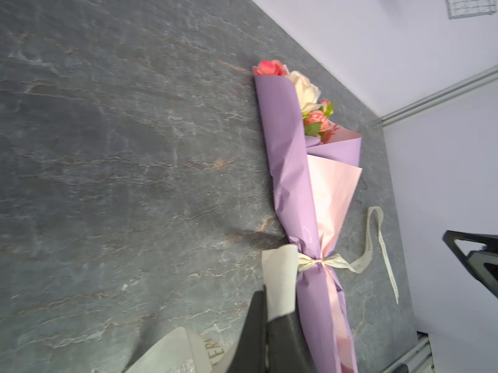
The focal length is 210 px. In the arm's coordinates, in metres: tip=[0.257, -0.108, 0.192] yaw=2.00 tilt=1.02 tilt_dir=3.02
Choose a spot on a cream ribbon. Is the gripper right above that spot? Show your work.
Cream ribbon: pixel (336, 262)
Going straight down, the gripper lands at: (260, 304)
Offset right in the picture ≈ 0.271 m
Offset up in the picture ≈ 0.018 m
Picture right, in the arm's axes = (cos(yaw), sin(yaw)) = (cos(2.00), sin(2.00)) = (-0.416, 0.909)
Picture up, in the arm's axes = (-sin(yaw), cos(yaw)) = (-0.909, -0.416)
Move = offset right × picture right + offset up × picture up = 0.271 × (-0.416, 0.909) + 0.018 × (-0.909, -0.416) = (-0.129, 0.239) m
New position = tip + move = (0.257, -0.108) + (-0.129, 0.239) = (0.128, 0.131) m
Length of the move = √((-0.129)² + 0.239²) = 0.272 m
Lined up (within 0.02 m)? 0.272 ≥ 0.02, so no
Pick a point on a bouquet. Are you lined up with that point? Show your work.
Bouquet: pixel (313, 150)
Going straight down, the gripper lands at: (260, 304)
Offset right in the picture ≈ 0.192 m
Offset up in the picture ≈ 0.176 m
Picture right, in the arm's axes = (cos(yaw), sin(yaw)) = (cos(2.00), sin(2.00)) = (-0.416, 0.909)
Picture up, in the arm's axes = (-sin(yaw), cos(yaw)) = (-0.909, -0.416)
Move = offset right × picture right + offset up × picture up = 0.192 × (-0.416, 0.909) + 0.176 × (-0.909, -0.416) = (-0.240, 0.101) m
New position = tip + move = (0.257, -0.108) + (-0.240, 0.101) = (0.017, -0.007) m
Length of the move = √((-0.240)² + 0.101²) = 0.260 m
Lined up (within 0.02 m)? 0.260 ≥ 0.02, so no
